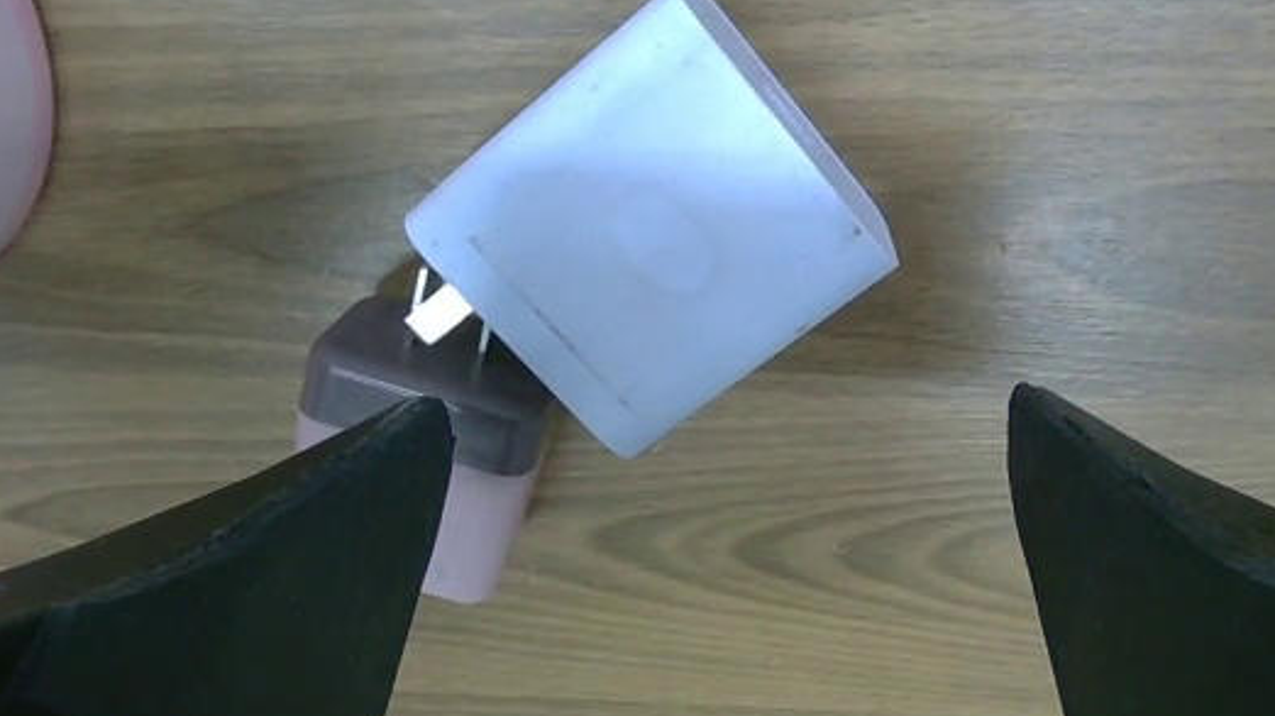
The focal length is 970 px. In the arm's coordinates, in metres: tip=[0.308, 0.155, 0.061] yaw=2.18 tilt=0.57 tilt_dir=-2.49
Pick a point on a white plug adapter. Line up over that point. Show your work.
White plug adapter: at (660, 223)
Going straight down, the gripper lands at: (726, 405)
Error right in the image ≈ -0.010 m
Error up in the image ≈ 0.030 m
Image right, in the arm's axes = (cos(yaw), sin(yaw)) = (cos(2.18), sin(2.18)) = (-0.572, 0.820)
Image up, in the arm's axes = (-sin(yaw), cos(yaw)) = (-0.820, -0.572)
Move = error right × image right + error up × image up = -0.010 × (-0.572, 0.820) + 0.030 × (-0.820, -0.572) = (-0.019, -0.025) m
Goal = tip + move = (0.308, 0.155) + (-0.019, -0.025) = (0.289, 0.130) m
Length of the move = √((-0.019)² + (-0.025)²) = 0.031 m
Already lined up (within 0.02 m)? 0.031 ≥ 0.02, so no
